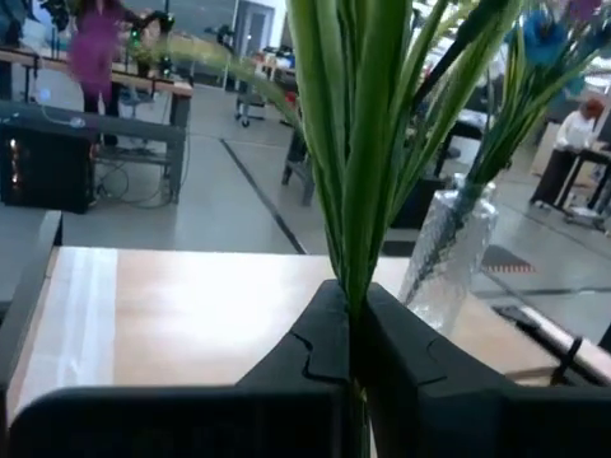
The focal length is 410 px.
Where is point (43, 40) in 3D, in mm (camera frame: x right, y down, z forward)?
(-1788, -1294, 2860)

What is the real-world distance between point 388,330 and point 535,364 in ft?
1.14

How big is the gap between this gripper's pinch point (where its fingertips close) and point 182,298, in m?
0.24

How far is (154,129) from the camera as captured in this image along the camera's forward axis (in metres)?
3.12

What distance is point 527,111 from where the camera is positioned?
0.994ft

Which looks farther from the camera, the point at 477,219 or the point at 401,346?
the point at 477,219

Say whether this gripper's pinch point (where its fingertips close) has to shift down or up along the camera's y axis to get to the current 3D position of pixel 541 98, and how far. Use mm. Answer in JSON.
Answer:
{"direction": "up", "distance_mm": 116}

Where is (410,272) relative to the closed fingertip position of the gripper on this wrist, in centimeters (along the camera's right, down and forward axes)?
(7.8, 1.8, 24.6)

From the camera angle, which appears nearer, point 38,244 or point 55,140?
point 38,244

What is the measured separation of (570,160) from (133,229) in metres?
4.64

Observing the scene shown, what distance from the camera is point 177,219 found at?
8.887 feet

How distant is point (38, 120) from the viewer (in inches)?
104.86

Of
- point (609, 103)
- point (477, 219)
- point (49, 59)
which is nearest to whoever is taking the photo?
point (477, 219)

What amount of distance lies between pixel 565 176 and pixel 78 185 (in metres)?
4.88

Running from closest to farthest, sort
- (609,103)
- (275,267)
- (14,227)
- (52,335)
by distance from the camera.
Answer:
(52,335)
(275,267)
(14,227)
(609,103)

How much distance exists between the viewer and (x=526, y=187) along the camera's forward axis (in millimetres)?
5278

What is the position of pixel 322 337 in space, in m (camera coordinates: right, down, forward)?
(0.003, 0.019, 0.073)

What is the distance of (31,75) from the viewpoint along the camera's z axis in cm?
297.8

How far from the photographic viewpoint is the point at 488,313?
417 millimetres

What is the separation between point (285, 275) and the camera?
0.39 meters

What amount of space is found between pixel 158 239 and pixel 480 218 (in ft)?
7.58

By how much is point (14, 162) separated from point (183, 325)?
2830 millimetres

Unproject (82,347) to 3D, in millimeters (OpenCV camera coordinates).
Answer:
(-134, 72, 250)

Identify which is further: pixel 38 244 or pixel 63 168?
pixel 63 168

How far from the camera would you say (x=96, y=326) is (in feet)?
0.88

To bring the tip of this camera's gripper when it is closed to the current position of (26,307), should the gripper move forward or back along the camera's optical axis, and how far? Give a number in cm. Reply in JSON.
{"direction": "forward", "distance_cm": 11.9}

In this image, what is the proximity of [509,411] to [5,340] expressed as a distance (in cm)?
23.6
